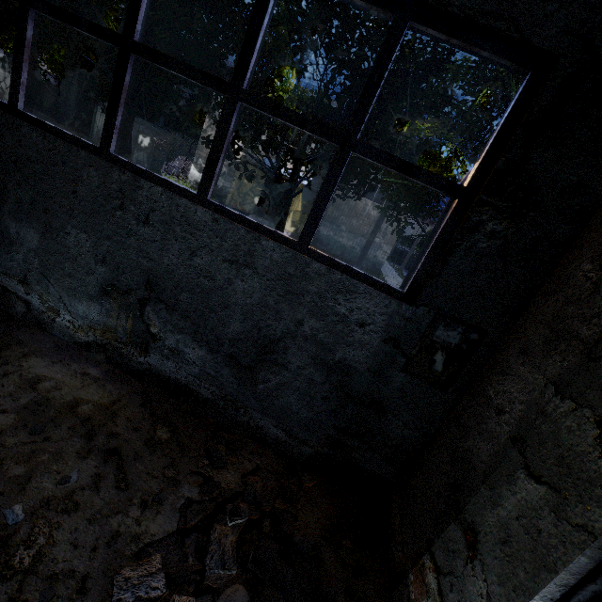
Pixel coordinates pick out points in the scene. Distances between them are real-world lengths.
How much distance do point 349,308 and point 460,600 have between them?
2554 mm

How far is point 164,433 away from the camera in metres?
3.67

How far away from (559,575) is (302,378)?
8.45 ft

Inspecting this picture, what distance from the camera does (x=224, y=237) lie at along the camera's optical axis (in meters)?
3.51

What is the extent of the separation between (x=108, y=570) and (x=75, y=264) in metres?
3.39

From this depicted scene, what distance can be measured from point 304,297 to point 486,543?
103 inches

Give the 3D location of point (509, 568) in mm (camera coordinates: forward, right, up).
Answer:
(2029, 1405, -1804)

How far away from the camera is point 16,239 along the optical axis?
160 inches

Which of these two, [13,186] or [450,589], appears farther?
[13,186]

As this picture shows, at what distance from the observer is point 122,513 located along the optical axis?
9.02ft

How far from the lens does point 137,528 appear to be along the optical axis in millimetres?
2695

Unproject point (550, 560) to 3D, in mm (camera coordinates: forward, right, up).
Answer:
(1815, 1506, -1563)

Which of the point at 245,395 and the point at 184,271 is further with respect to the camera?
the point at 245,395

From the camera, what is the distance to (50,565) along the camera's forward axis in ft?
7.41

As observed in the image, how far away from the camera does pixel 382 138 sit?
253 inches

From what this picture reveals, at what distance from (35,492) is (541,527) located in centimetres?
393

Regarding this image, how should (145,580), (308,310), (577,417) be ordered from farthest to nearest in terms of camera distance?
(308,310)
(145,580)
(577,417)

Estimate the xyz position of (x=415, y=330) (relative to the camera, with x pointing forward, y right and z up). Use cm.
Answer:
(336, 128, -33)

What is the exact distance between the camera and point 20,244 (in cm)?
406

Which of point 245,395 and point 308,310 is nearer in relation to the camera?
point 308,310

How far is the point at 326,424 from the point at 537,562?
228cm

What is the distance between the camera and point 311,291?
3.47 metres

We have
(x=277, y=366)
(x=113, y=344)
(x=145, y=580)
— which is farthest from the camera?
(x=113, y=344)
